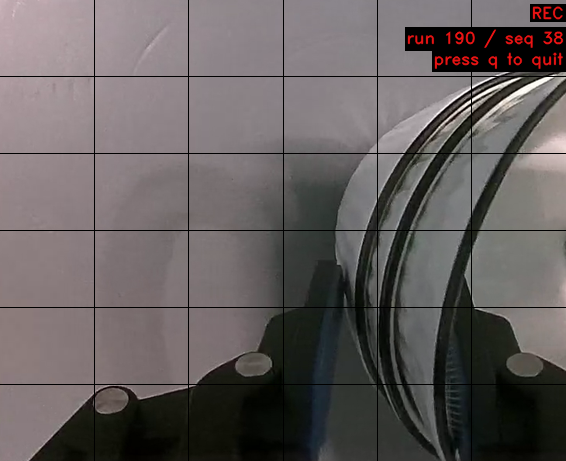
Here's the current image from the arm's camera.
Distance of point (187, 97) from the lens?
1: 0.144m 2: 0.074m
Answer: 1
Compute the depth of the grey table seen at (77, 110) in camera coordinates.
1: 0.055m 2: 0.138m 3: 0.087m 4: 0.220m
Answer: 2
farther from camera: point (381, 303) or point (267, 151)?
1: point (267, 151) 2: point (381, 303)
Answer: 1
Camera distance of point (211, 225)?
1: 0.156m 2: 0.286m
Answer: 1
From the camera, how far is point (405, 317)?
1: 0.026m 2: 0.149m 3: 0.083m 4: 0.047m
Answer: 3
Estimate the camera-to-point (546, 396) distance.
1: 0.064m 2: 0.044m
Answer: 1
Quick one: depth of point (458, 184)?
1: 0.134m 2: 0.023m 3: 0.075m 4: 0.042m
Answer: 3
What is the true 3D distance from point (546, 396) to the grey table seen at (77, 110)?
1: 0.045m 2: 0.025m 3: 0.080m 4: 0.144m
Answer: 4
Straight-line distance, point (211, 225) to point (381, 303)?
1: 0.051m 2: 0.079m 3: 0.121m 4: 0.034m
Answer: 2
